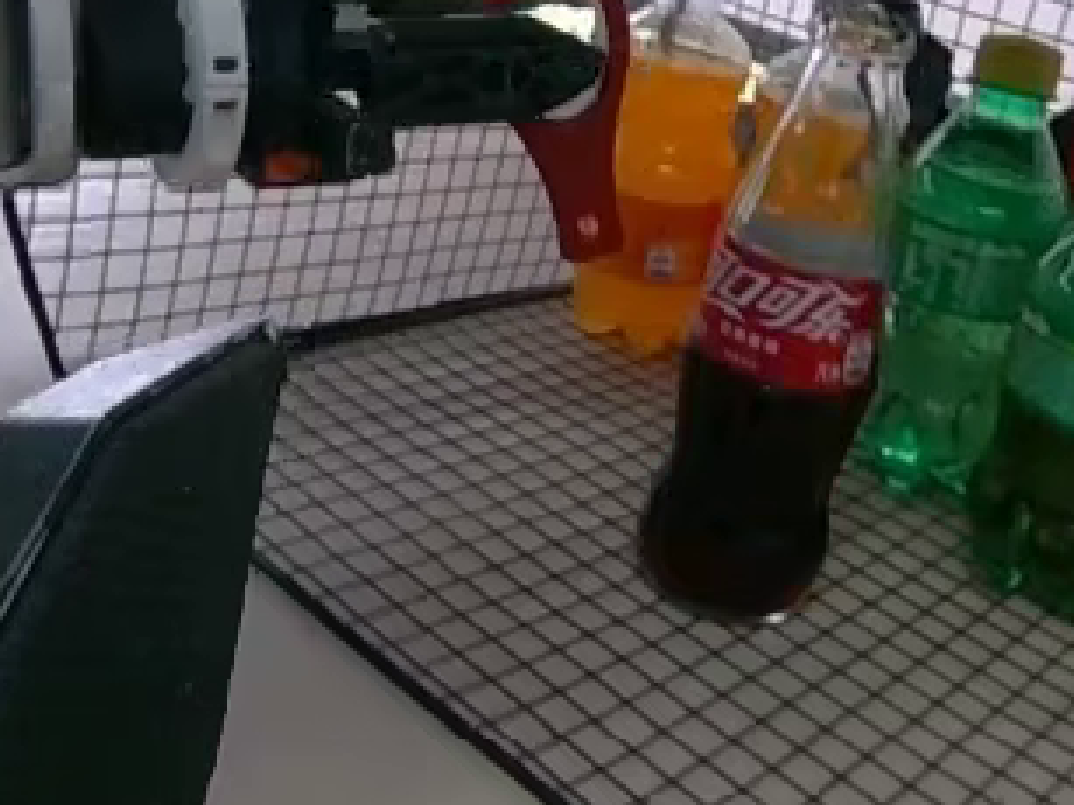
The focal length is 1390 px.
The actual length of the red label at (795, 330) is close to 5 cm.
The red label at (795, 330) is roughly 3 cm across.
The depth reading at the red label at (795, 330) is 36 cm.
